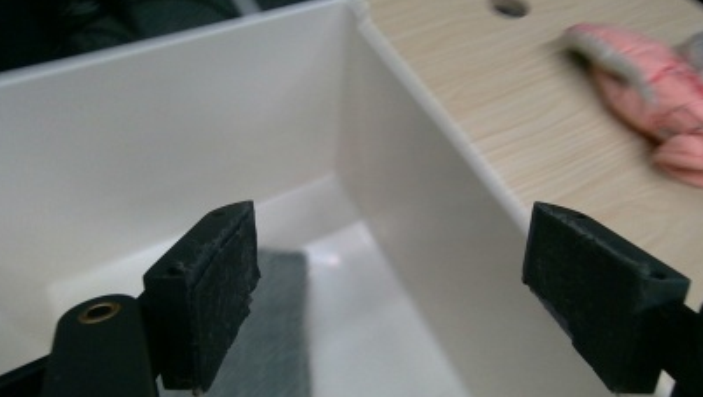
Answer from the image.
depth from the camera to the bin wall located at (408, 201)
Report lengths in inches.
9.1 inches.
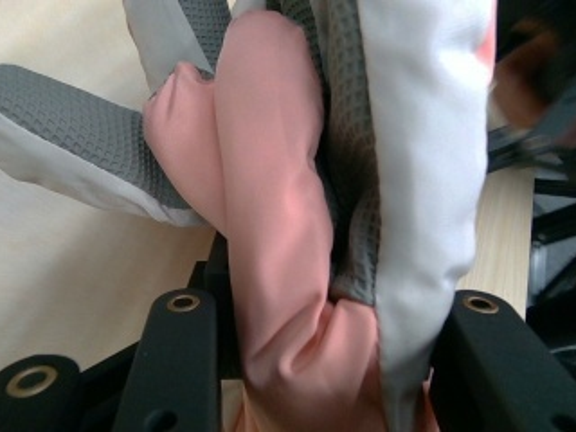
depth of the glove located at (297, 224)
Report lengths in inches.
2.7 inches.
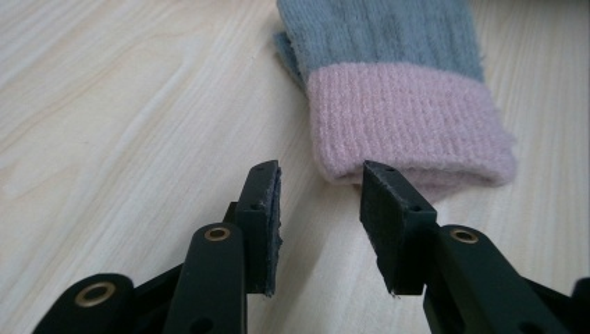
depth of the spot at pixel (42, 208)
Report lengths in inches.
4.8 inches.
